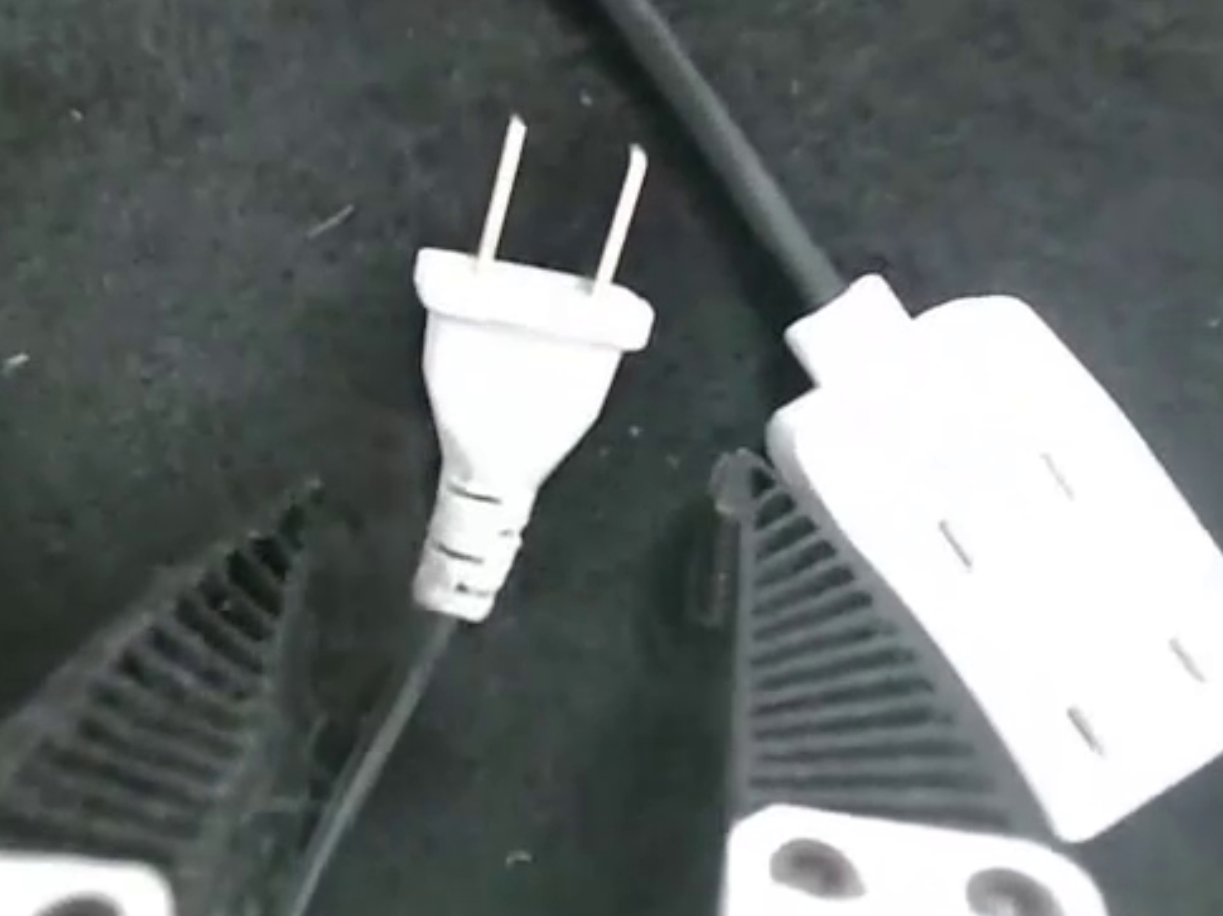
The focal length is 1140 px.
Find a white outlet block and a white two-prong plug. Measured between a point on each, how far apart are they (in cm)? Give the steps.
White outlet block: at (1040, 495), depth ≈ 11.0 cm
White two-prong plug: at (523, 357), depth ≈ 11.4 cm
Gap in the image plane ≈ 5.1 cm
Depth gap = 11.4 - 11.0 = 0.4 cm
Total distance = sqrt(gap in the image plane^2 + depth gap^2) = sqrt(5.1^2 + 0.4^2) = 5.1 cm
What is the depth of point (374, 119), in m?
0.13
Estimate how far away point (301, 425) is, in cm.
12.6
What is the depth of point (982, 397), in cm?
11.1
